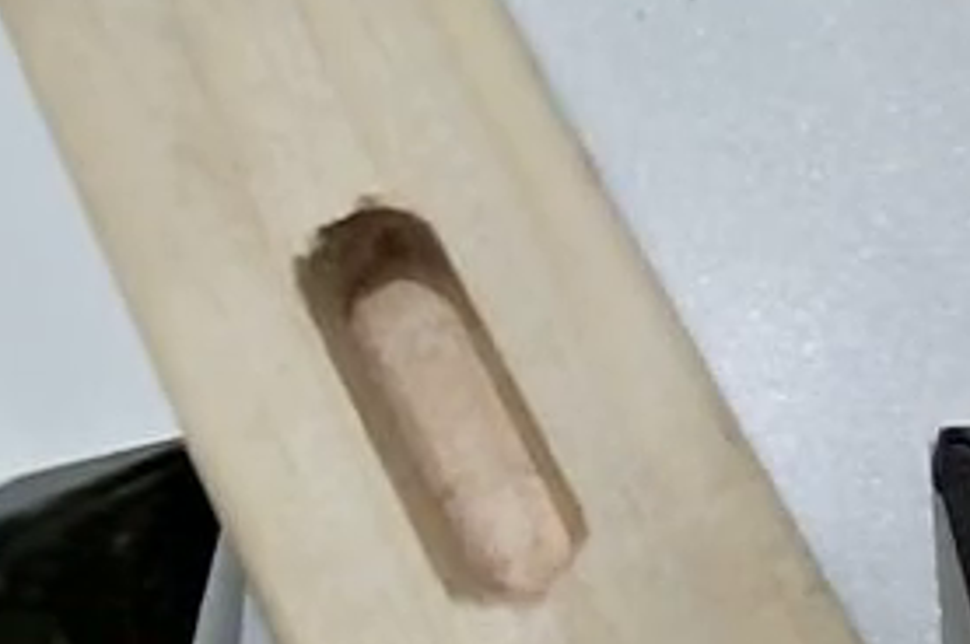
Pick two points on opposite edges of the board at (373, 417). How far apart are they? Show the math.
Physical span ≈ 4.0 cm
Edge pixels: (211, 488), (660, 292)
Apparent span = √((660 − 211)² + (488 − 292)²) = 490 px
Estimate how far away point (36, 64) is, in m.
0.092
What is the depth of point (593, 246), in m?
0.089
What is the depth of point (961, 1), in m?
0.113
